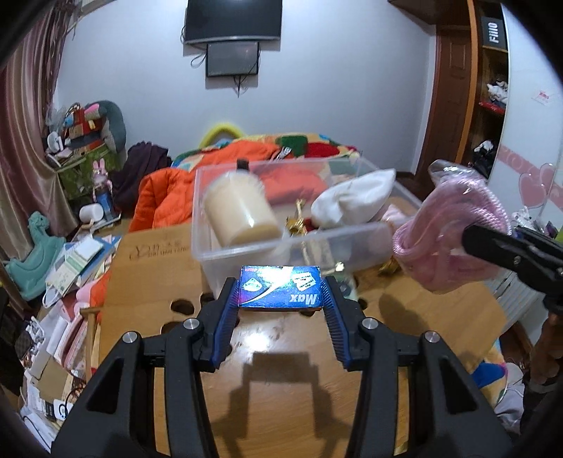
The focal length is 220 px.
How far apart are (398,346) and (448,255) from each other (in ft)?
0.254

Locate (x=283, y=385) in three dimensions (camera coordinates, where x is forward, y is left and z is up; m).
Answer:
(0.141, -0.002, -0.127)

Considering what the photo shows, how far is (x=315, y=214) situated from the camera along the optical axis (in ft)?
0.837

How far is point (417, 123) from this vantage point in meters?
1.925

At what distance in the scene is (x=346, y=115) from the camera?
5.775ft

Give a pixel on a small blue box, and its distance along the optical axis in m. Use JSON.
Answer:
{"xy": [280, 287], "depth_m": 0.119}

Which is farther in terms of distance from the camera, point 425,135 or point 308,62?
point 425,135

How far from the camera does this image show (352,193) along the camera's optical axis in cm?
22.5

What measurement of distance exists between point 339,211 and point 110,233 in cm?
93.0

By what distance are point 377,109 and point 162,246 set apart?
2.224 m

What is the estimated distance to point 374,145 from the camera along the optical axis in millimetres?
2025

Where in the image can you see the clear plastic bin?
(246,247)

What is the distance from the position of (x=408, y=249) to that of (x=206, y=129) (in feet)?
5.896

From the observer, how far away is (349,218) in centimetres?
21.4

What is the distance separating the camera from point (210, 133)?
1.587m

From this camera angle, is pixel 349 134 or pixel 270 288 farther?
pixel 349 134

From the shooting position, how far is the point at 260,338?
17.4 centimetres

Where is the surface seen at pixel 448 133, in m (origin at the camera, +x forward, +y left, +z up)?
(1.558, -1.707, 0.961)

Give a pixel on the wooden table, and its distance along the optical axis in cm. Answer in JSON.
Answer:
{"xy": [282, 352], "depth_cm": 16.4}

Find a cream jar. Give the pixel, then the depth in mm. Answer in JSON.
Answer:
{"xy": [239, 215], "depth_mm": 169}

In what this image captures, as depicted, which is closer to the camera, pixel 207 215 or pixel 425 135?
pixel 207 215
